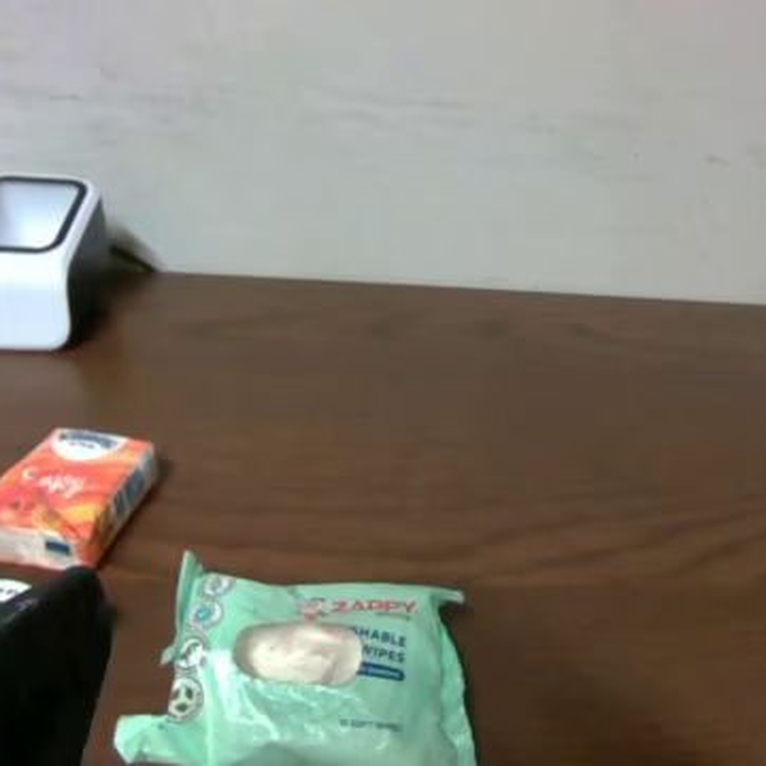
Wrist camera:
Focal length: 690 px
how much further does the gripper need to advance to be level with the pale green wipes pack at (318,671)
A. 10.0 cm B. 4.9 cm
A
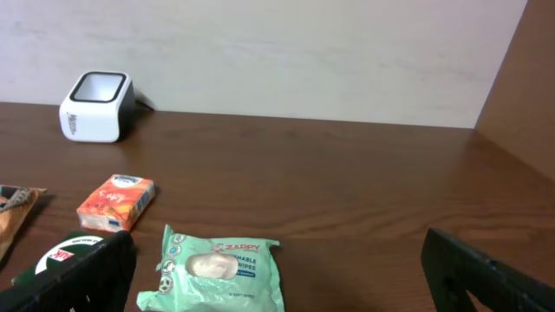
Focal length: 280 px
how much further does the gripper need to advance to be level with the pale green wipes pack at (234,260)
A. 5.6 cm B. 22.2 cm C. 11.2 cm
C
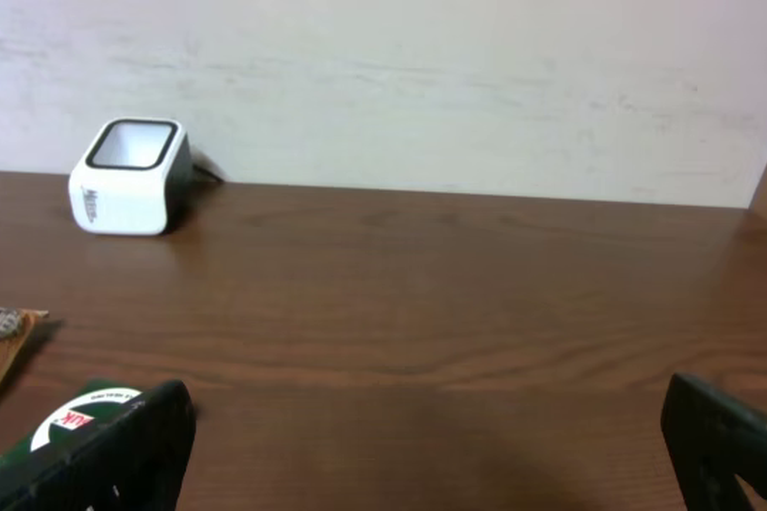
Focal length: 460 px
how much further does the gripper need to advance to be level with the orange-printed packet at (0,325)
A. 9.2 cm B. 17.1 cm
B
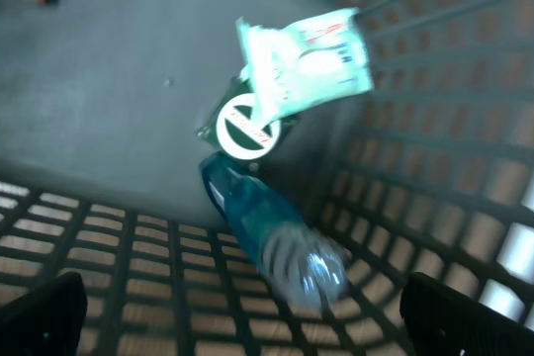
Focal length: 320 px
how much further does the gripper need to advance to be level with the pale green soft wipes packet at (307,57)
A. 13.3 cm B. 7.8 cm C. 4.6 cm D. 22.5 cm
D
